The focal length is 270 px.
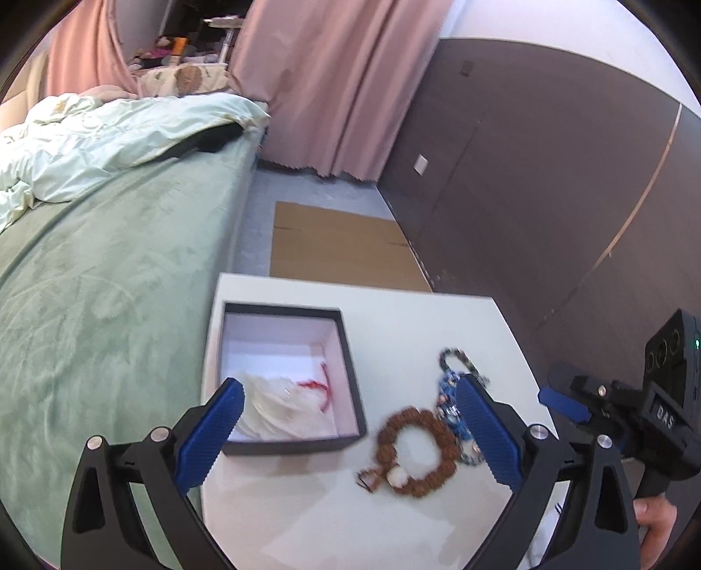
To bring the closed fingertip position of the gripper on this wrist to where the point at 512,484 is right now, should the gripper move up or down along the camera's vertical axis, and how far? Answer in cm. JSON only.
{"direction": "down", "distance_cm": 1.8}

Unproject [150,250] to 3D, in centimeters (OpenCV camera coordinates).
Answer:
(-27.5, -6.9, 29.0)

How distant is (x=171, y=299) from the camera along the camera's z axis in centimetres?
25.9

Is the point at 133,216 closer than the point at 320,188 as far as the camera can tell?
Yes

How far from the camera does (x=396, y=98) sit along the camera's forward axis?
48.38 inches

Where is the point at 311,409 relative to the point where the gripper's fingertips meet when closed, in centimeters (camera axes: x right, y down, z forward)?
(-3.2, 5.5, 7.7)

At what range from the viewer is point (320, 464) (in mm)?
201

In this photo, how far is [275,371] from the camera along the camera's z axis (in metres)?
0.247

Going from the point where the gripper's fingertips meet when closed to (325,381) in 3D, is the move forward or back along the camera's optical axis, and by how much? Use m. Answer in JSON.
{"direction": "forward", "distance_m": 0.126}

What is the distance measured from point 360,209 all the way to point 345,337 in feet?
4.528

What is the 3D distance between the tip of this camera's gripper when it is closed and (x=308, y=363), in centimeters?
14.3

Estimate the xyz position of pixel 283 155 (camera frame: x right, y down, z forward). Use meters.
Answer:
(-0.410, -0.884, 1.436)

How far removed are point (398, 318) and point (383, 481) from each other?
205 millimetres

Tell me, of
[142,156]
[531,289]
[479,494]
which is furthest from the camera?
[531,289]

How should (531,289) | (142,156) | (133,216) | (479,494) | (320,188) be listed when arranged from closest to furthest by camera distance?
1. (479,494)
2. (133,216)
3. (142,156)
4. (531,289)
5. (320,188)

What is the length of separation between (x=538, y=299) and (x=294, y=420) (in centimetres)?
78.0

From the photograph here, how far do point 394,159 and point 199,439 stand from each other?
1804mm

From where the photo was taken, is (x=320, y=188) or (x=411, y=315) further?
(x=320, y=188)

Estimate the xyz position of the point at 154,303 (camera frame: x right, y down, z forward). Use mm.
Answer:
(-221, 3, 246)

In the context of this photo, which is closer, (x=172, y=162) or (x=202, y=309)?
(x=202, y=309)

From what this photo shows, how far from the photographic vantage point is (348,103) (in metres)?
1.213

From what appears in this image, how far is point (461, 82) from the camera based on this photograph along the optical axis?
0.914 meters

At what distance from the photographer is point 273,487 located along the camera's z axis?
0.174 m

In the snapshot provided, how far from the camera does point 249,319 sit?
0.752ft

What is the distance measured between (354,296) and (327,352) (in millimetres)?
110

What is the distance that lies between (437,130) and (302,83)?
0.775 meters

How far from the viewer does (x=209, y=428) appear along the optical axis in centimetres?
7.3
